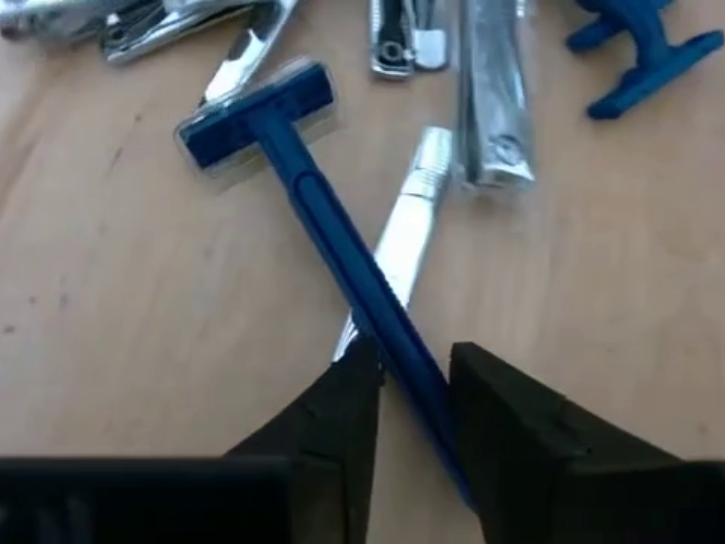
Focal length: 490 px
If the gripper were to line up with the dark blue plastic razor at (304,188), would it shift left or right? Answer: Aligning the TCP with the dark blue plastic razor at (304,188) requires a shift to the left.
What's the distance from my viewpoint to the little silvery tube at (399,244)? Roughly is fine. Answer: Looking through the camera, the little silvery tube at (399,244) is about 4 inches away.
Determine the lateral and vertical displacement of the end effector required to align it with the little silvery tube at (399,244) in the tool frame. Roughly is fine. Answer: Aligning the claw with the little silvery tube at (399,244) in the gripper frame takes 0 inches left and 1 inch up.
